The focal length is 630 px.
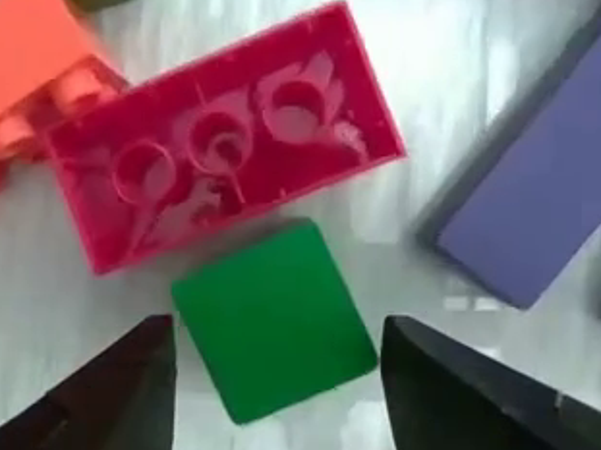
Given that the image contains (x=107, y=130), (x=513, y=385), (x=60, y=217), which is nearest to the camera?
(x=513, y=385)

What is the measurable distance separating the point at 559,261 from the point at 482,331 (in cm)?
2.4

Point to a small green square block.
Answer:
[273, 319]

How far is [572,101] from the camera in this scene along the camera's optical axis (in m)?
0.132

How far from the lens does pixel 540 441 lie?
68 mm

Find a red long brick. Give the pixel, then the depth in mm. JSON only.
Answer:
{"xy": [230, 138], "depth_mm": 123}

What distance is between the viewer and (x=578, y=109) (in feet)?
0.434

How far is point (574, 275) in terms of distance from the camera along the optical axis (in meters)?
0.147

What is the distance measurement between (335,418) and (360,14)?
0.302 ft

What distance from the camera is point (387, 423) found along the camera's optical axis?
0.479ft

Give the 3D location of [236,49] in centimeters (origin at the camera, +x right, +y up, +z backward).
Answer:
(-1.2, 3.3, -11.9)

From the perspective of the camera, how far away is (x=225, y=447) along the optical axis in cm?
14.5

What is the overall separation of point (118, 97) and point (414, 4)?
0.229 feet

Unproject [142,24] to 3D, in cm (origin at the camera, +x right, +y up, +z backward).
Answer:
(-3.7, 4.7, -14.2)

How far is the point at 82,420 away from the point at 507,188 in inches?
3.83

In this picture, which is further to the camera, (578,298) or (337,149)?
(578,298)

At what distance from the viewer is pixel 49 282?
0.142 m

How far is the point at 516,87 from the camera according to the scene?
0.479 ft

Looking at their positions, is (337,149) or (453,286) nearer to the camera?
(337,149)
